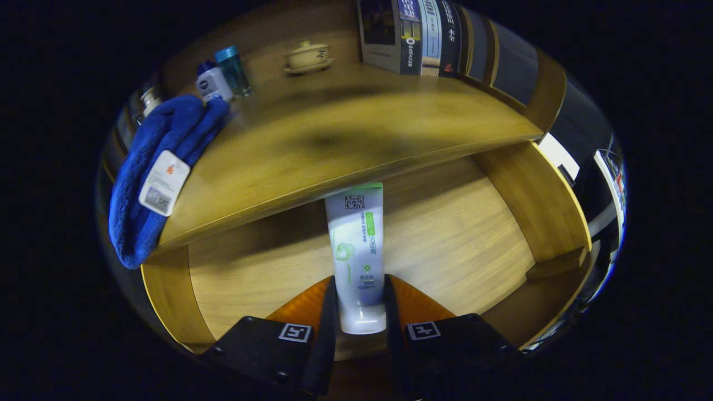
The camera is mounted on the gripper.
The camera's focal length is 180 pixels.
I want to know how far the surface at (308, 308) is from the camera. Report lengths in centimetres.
8.7 cm.
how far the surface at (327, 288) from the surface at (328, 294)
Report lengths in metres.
0.010 m.
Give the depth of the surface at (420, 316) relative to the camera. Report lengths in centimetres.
7.6 cm.
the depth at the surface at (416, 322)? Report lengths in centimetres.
7.0 cm.
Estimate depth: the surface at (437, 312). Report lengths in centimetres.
7.7 cm.
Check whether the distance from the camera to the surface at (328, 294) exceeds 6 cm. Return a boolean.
True
